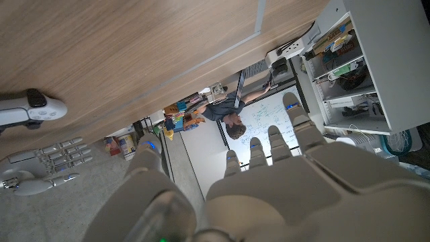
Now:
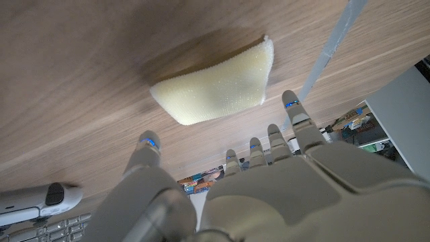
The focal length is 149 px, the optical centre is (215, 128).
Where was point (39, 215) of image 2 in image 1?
[29, 118]
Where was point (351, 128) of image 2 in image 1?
[332, 50]
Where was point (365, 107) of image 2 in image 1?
[349, 23]
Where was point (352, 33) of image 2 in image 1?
out of view
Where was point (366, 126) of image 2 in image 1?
[347, 47]
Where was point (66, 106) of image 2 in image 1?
out of view
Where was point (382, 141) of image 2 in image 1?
[357, 59]
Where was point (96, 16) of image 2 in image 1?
out of view
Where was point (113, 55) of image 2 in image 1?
out of view
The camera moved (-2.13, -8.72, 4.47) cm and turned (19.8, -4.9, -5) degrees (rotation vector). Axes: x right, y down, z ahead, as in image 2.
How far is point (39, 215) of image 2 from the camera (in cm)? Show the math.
Same point in image 1: (29, 118)
Lens distortion: small, but non-square pixels can throw off triangulation
Depth ≈ 26.6 cm
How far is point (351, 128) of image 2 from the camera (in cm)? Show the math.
Same point in image 1: (332, 50)
Lens distortion: small, but non-square pixels can throw off triangulation
Depth ≈ 159.9 cm
